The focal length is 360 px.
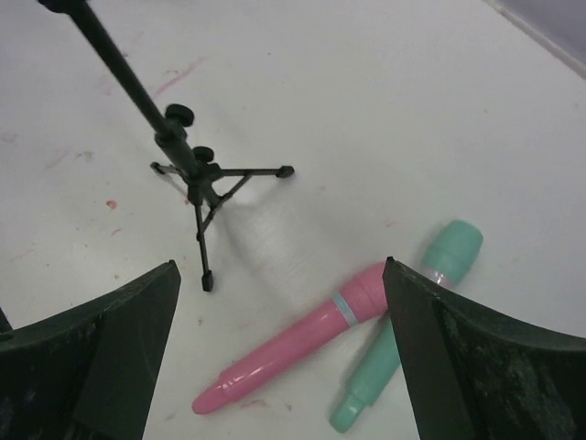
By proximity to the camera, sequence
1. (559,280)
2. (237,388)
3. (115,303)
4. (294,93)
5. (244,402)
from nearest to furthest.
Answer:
(115,303), (237,388), (244,402), (559,280), (294,93)

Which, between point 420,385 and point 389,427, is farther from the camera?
point 389,427

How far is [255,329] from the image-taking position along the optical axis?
1.227 ft

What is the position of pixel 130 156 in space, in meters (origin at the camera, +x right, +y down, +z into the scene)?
(-0.200, -0.079, 0.433)

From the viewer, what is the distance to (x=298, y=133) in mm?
434

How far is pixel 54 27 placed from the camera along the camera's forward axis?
490 millimetres

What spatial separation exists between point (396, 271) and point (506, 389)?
7.0 cm

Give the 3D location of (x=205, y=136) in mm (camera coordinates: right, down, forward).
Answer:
(-110, -104, 437)

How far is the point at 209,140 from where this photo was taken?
0.435 meters

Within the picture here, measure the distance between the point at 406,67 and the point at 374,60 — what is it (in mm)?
41

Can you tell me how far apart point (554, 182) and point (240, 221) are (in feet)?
1.186

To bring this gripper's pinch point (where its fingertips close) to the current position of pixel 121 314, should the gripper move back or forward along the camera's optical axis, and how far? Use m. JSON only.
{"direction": "back", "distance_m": 0.050}

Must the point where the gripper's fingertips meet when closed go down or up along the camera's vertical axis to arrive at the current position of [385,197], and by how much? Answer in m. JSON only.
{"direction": "up", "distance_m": 0.047}

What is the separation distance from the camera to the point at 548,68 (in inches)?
17.66

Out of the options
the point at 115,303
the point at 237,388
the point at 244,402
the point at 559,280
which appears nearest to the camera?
the point at 115,303

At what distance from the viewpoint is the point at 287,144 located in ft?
1.412

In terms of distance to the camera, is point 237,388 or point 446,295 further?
point 237,388

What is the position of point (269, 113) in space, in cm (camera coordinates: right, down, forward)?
(-3.2, -13.4, 44.3)

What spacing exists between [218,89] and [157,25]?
139mm

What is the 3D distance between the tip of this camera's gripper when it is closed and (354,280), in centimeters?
22.0

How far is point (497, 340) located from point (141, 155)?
44.1cm

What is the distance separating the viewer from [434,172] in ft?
1.361

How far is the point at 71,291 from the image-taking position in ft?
1.282

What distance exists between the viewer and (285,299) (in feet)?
1.251

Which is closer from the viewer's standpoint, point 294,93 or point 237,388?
point 237,388

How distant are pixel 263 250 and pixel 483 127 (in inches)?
11.84

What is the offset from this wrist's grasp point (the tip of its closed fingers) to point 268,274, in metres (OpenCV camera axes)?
(-0.023, 0.037, 0.240)
